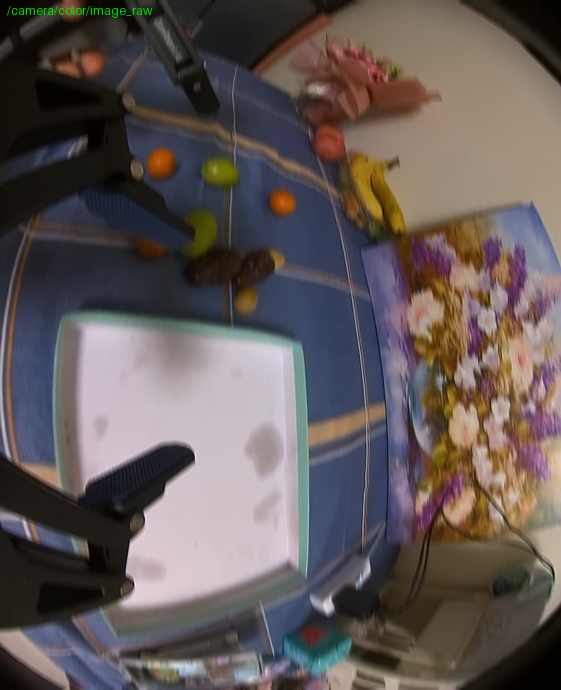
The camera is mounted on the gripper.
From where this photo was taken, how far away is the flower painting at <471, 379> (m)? In camera coordinates, the flower painting at <471, 379> has a depth of 0.330 m.
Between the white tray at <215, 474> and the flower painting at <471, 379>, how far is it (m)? The segment joining the flower painting at <471, 379> and the white tray at <215, 474> has a length of 0.399 m.
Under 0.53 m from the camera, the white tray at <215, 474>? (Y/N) Y
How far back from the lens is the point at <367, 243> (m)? From where the picture was taken, the point at <367, 243> is about 0.509 m away.
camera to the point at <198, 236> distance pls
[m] The point at <198, 236> has a depth from the camera of 0.226 m.
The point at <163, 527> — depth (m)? From where the picture was taken, the point at <163, 527> is about 0.179 m away.
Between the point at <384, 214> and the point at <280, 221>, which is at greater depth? Seen from the camera, of the point at <384, 214> and the point at <280, 221> the further one is the point at <384, 214>.
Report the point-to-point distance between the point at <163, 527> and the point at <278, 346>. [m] In the real scene, the point at <163, 527> and the point at <278, 346> are separated by 0.216 m, point to point.
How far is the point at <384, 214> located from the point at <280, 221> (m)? The segment joining the point at <384, 214> and the point at <280, 221> has a length of 0.256 m.
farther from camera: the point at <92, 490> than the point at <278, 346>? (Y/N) N
